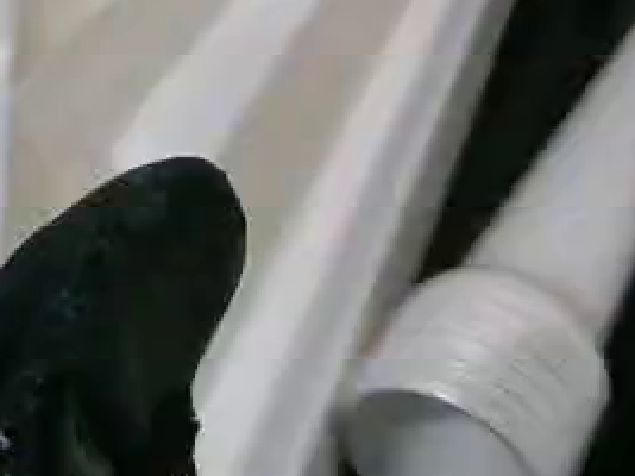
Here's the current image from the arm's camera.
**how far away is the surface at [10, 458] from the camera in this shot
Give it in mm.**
68

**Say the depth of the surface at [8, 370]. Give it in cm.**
7.1

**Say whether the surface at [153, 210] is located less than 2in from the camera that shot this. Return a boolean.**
False

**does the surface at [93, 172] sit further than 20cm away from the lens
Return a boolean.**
True

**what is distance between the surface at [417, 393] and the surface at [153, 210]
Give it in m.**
0.111

